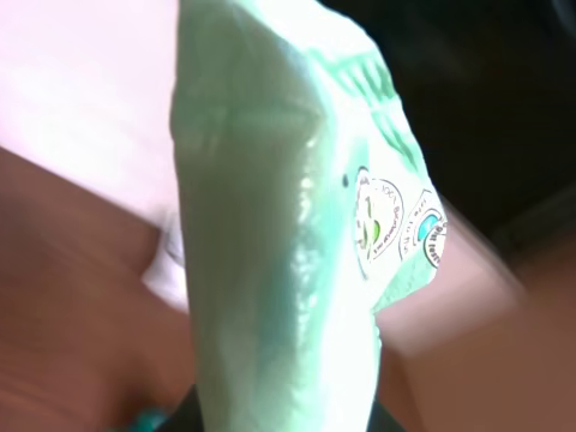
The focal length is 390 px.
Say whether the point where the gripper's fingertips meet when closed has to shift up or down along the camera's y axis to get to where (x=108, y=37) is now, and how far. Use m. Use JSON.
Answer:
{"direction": "up", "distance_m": 0.261}

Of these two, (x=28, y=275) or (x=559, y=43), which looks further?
(x=559, y=43)

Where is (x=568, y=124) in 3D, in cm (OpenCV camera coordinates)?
(53.3, -17.5, 75.5)

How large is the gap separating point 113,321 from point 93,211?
18.9cm

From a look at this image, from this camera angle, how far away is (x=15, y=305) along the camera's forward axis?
46.4 cm

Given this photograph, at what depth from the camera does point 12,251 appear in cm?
49.6

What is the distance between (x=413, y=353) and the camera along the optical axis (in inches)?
44.61

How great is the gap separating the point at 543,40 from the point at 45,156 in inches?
31.84

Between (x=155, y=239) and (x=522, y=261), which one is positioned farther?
(x=522, y=261)

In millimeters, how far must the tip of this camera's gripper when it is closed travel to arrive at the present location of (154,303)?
575

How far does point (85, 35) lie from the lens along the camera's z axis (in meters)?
0.480

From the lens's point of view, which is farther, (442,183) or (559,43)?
(442,183)

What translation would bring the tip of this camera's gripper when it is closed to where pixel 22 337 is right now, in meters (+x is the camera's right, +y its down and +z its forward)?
(-0.313, 0.112, 0.355)

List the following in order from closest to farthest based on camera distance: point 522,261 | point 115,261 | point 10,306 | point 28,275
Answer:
point 10,306
point 28,275
point 115,261
point 522,261

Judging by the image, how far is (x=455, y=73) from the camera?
0.647 meters

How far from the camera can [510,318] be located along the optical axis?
3.264 ft

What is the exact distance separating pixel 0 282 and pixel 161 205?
11.37 inches

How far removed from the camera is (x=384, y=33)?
577 mm

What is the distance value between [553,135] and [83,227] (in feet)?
2.864

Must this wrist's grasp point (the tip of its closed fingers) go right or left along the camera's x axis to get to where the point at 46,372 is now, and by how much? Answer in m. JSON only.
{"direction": "left", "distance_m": 0.284}

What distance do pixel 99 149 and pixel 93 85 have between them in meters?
0.109

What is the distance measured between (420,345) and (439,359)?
68mm

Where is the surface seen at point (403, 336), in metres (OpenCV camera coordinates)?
(0.344, 0.360, 1.174)

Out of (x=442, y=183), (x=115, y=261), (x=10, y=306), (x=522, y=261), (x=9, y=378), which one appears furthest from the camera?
(x=522, y=261)

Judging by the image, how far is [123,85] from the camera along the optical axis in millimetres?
534

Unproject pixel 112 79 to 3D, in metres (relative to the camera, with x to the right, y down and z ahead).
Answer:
(-0.242, -0.188, 0.526)

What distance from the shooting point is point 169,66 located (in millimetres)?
524
